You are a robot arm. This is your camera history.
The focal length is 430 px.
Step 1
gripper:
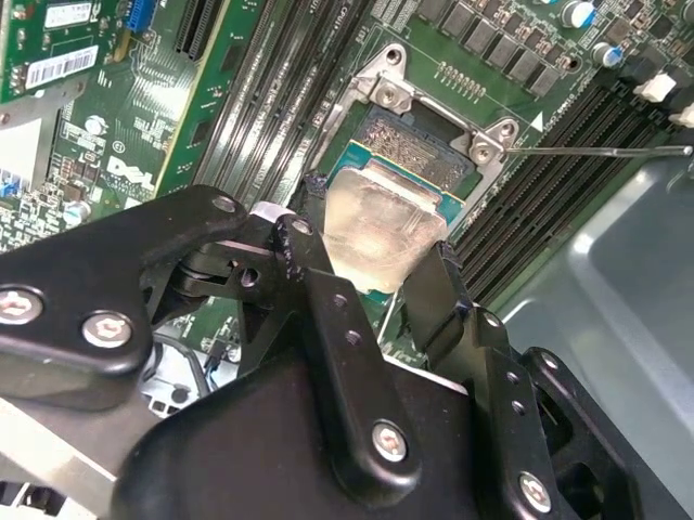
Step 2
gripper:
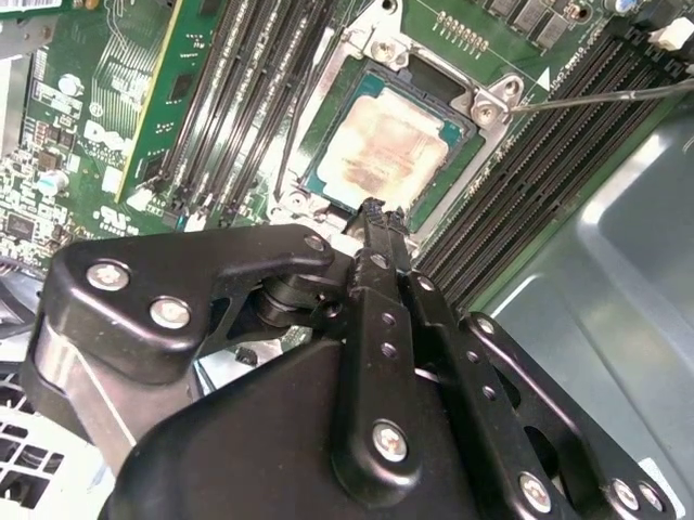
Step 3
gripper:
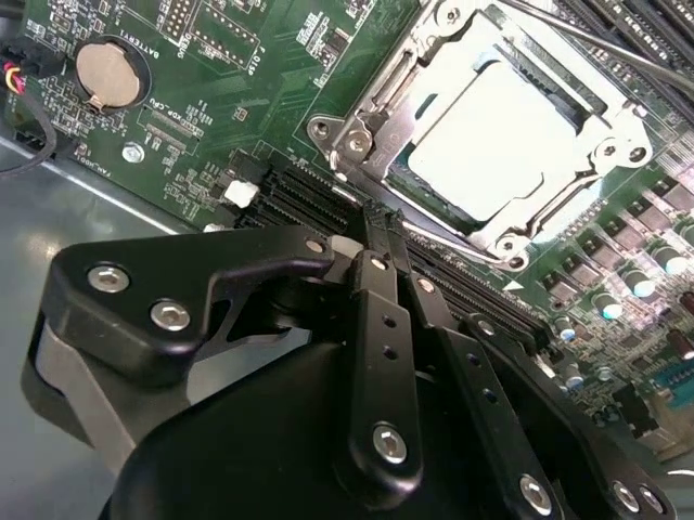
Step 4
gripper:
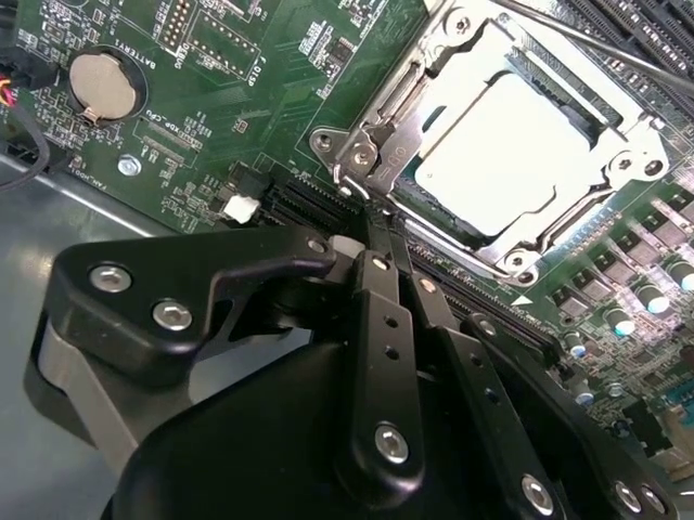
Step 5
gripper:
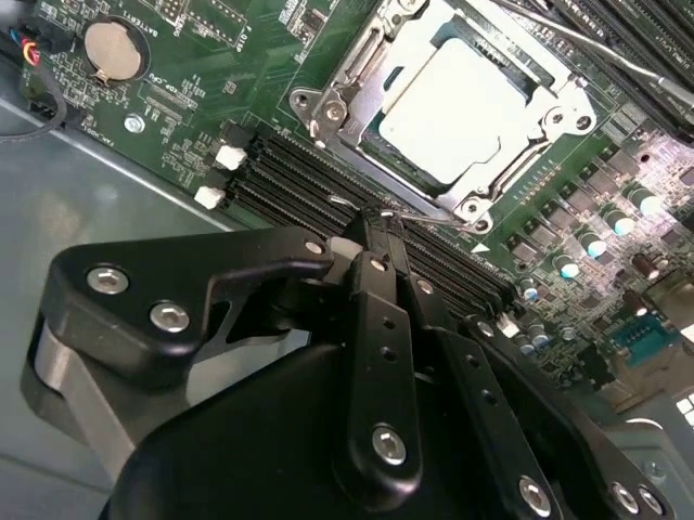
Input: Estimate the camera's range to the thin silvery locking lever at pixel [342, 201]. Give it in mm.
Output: 188
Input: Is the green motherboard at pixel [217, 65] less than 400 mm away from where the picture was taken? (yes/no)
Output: Yes
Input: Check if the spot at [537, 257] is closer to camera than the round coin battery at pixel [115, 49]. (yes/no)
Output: No
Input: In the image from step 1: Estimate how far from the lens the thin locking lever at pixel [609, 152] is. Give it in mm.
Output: 131
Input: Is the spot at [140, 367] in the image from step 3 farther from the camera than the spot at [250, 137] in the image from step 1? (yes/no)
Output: No
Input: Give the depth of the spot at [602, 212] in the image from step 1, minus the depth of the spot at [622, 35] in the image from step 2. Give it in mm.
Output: 54
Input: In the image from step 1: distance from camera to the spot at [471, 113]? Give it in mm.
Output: 173
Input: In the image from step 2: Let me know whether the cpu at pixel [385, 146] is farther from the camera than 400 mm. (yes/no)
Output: No
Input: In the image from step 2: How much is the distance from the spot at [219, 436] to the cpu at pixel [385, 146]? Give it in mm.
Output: 135
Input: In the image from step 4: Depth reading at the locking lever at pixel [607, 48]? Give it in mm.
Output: 121
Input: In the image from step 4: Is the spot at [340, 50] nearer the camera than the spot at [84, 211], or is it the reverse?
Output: spot at [340, 50]
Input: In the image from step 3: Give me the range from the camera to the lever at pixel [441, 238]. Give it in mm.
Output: 168
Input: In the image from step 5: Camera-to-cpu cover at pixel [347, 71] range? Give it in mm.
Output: 154
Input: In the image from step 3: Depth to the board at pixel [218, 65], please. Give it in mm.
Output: 139
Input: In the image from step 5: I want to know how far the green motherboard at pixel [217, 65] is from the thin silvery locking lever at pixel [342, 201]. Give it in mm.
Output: 72
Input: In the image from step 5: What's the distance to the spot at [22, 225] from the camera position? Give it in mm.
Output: 190
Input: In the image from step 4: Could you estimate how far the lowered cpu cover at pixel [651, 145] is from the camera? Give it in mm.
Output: 136
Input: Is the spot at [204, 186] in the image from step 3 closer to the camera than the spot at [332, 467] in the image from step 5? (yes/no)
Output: No
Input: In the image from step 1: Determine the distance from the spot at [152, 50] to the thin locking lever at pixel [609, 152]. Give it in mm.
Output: 164
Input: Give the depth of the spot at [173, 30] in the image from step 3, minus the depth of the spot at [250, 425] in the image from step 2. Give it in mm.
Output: 72
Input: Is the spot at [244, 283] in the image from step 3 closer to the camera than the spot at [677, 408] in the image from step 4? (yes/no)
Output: Yes
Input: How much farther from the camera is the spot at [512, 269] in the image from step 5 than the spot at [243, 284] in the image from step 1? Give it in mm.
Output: 97
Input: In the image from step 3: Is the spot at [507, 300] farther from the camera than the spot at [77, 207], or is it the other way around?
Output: spot at [507, 300]
